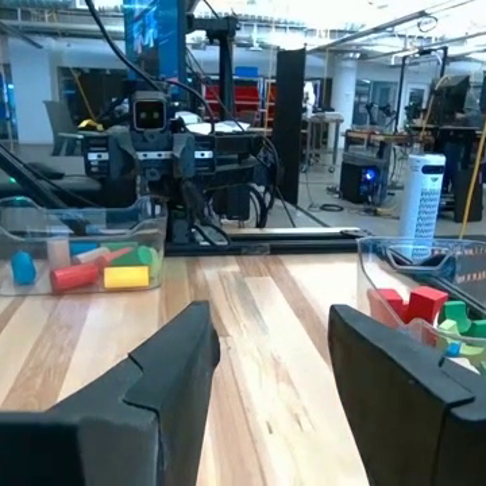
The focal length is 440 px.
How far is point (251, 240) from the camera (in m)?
0.854
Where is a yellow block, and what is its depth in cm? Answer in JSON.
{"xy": [122, 277], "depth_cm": 61.7}
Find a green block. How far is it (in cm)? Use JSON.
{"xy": [455, 311], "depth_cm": 52.2}
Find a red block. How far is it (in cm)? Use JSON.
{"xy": [380, 296], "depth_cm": 48.5}
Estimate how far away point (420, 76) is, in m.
5.290
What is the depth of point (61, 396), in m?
0.387
